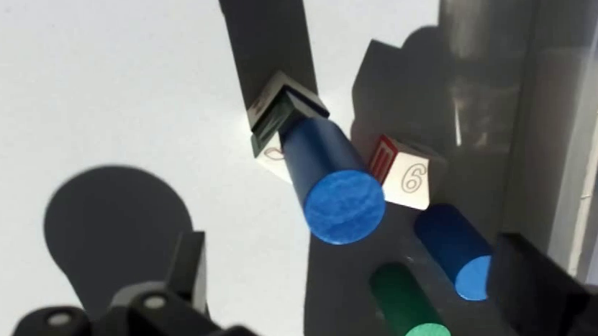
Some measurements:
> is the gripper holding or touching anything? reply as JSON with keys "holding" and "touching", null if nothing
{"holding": null, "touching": null}
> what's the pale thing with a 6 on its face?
It's a small block with the number 6 marked on it.
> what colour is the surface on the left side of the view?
The surface is white.
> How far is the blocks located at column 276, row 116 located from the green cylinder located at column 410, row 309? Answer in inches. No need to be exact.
approximately 6in
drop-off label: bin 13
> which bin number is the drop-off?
bin 13
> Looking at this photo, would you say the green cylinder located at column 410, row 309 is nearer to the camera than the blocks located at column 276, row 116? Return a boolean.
false
